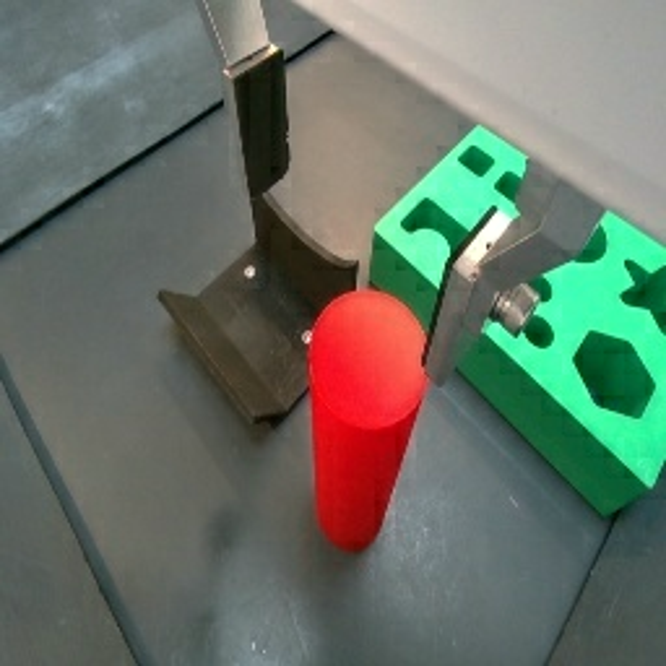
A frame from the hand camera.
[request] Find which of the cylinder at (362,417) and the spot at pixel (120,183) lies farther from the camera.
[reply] the spot at pixel (120,183)
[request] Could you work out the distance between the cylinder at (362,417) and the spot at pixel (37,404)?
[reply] Just about 0.295 metres.
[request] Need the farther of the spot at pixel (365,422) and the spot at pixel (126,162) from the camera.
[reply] The more distant is the spot at pixel (126,162).
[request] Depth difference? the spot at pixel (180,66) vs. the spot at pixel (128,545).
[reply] I'd say 0.189 metres.
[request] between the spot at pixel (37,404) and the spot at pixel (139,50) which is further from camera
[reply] Looks like the spot at pixel (139,50).
